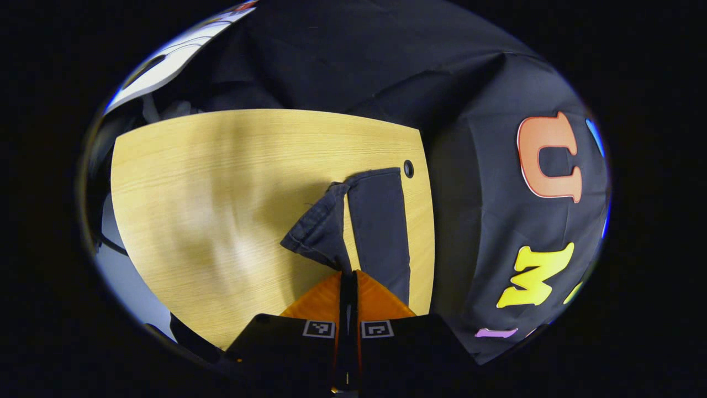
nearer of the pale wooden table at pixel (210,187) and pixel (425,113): the pale wooden table at pixel (210,187)
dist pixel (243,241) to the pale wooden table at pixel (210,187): 3.4 inches
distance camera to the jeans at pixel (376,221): 13.6 inches
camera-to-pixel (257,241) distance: 7.9 inches
